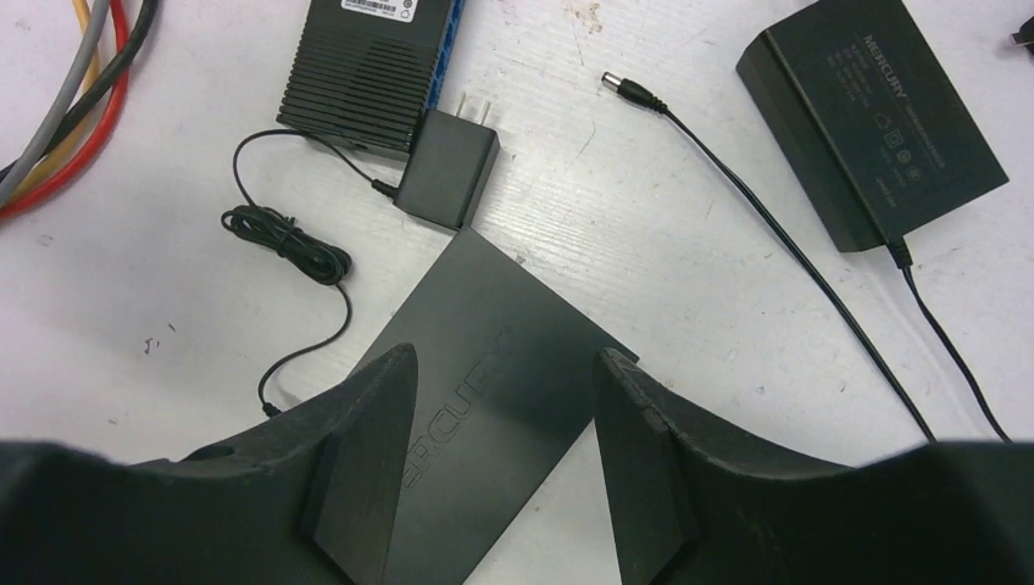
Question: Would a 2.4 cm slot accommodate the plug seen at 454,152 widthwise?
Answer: no

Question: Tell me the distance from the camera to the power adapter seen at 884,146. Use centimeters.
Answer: approx. 21.7 cm

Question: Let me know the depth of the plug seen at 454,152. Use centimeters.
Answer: approx. 24.2 cm

